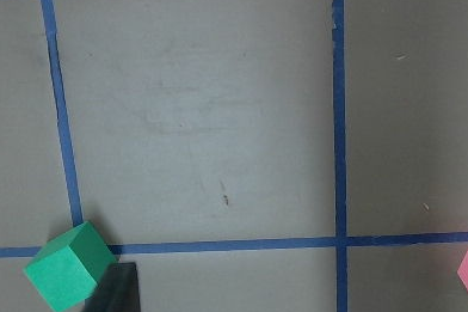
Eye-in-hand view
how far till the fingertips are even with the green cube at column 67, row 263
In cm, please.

~27.7 centimeters

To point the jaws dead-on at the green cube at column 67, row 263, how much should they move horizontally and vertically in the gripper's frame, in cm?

left by 18.2 centimeters, down by 12.8 centimeters

